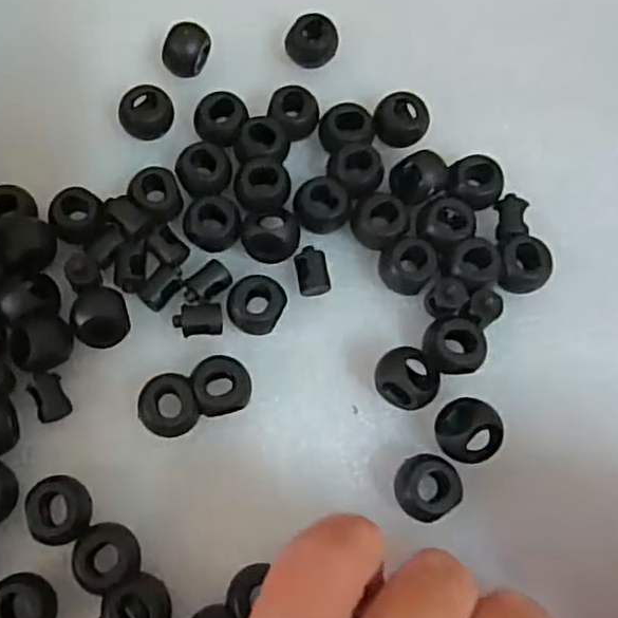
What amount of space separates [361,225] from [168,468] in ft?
0.31

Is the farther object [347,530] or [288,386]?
[288,386]

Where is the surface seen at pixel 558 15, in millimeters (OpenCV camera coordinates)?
(90, -107, 265)

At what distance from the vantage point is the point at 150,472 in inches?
7.78

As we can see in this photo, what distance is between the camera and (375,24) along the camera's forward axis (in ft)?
0.82

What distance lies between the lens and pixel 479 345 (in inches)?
8.26

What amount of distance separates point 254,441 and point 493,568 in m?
0.07

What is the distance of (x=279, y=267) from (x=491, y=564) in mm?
103

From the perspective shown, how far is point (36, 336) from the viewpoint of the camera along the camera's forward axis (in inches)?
7.44

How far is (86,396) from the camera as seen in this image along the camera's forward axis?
0.656ft

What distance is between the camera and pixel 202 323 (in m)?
0.20

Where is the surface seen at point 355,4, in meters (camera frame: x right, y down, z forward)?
(0.016, -0.110, 0.252)

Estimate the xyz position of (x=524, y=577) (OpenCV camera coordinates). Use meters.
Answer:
(0.058, 0.074, 0.202)

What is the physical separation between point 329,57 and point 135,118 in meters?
0.07

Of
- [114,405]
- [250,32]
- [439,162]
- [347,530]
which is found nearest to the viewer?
[347,530]

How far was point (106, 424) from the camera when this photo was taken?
0.20 m

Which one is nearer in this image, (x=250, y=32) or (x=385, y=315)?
(x=385, y=315)

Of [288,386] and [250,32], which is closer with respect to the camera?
[288,386]

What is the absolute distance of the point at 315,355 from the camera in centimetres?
21.3

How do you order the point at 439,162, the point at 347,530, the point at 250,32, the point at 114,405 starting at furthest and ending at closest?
the point at 250,32 → the point at 439,162 → the point at 114,405 → the point at 347,530

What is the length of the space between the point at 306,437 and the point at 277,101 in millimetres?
108

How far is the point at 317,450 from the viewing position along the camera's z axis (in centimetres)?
20.5

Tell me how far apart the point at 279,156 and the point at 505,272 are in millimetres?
78
